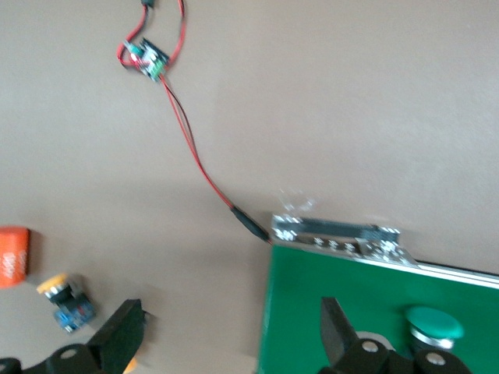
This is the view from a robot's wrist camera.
Q: how far ahead along the gripper direction is the green button at pixel (433, 324)
In meters, please. Format: JSON
A: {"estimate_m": 0.083}
Q: Check: the green button at pixel (433, 324) lies to the left of the end effector? Format: JSON
A: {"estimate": false}
Q: From the gripper's perspective, how far above or below its aim is the green button at pixel (433, 324) (meters)? Format: JSON Positive means down.
A: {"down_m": 0.058}
